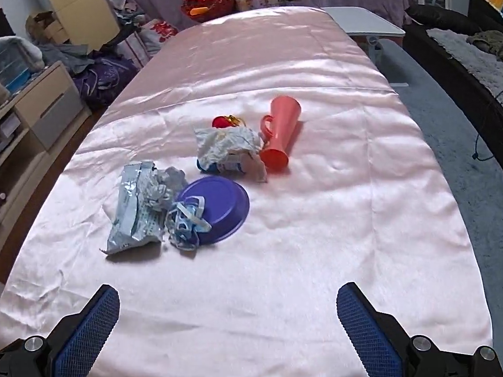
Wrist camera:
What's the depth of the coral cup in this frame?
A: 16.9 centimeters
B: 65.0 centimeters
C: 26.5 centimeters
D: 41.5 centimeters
C
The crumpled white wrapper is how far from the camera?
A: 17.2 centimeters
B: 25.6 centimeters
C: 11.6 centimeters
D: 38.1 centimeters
B
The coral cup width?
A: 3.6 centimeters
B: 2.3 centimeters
A
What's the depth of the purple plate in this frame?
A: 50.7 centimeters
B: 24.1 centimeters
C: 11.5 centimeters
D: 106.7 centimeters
B
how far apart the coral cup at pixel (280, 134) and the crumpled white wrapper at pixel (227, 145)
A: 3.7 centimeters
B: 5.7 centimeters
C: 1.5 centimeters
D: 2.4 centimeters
B
